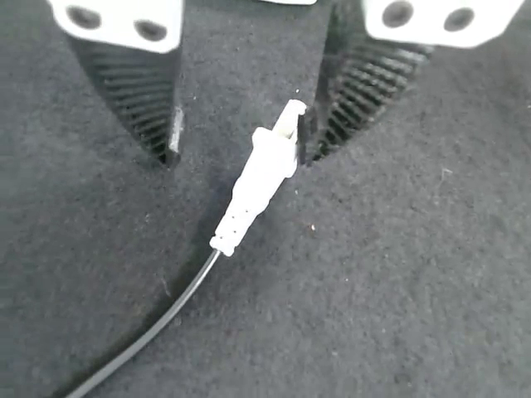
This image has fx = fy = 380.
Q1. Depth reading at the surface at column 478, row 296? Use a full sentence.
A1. In this image, the depth of the surface at column 478, row 296 is roughly 126 mm.

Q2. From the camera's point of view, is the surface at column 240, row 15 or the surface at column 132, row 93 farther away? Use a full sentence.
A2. Of the two, the surface at column 132, row 93 and the surface at column 240, row 15, the farther is the surface at column 240, row 15.

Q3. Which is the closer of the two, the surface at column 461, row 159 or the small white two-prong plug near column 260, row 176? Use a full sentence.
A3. Of the small white two-prong plug near column 260, row 176 and the surface at column 461, row 159, the one nearer the lens is the small white two-prong plug near column 260, row 176.

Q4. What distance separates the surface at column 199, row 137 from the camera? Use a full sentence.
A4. The picture puts the surface at column 199, row 137 at a depth of 131 mm.

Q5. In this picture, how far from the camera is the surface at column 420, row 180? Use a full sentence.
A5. The camera sees the surface at column 420, row 180 at a depth of 138 mm.

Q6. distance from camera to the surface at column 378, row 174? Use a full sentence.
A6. From the viewpoint of this photo, the surface at column 378, row 174 is 137 mm away.

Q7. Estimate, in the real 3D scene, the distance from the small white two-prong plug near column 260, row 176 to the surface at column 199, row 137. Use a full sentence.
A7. A straight line from the small white two-prong plug near column 260, row 176 to the surface at column 199, row 137 would be 32 mm long.

